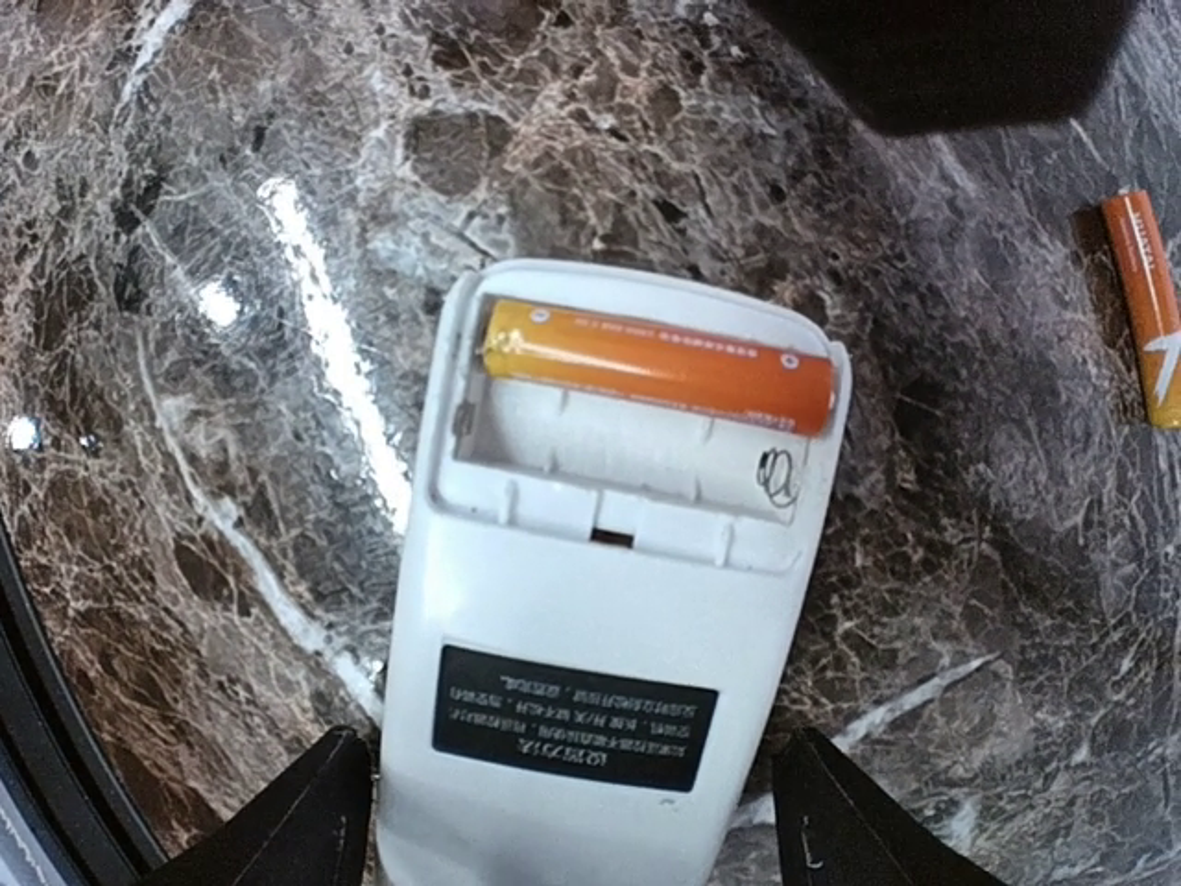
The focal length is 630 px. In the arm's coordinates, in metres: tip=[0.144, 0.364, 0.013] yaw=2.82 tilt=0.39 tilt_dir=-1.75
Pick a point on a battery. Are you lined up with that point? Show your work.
Battery: at (691, 370)
Going straight down, the gripper lands at: (575, 765)
Offset right in the image: about 0.015 m
Offset up in the image: about 0.061 m
Image right, in the arm's axes = (cos(yaw), sin(yaw)) = (cos(2.82), sin(2.82)) = (-0.949, 0.316)
Image up, in the arm's axes = (-sin(yaw), cos(yaw)) = (-0.316, -0.949)
Move = offset right * image right + offset up * image up = 0.015 * (-0.949, 0.316) + 0.061 * (-0.316, -0.949) = (-0.034, -0.053) m
New position = tip + move = (0.144, 0.364) + (-0.034, -0.053) = (0.110, 0.311) m
Distance to move = sqrt((-0.034)^2 + (-0.053)^2) = 0.063 m
Lined up (within 0.02 m)? 0.063 >= 0.02, so no
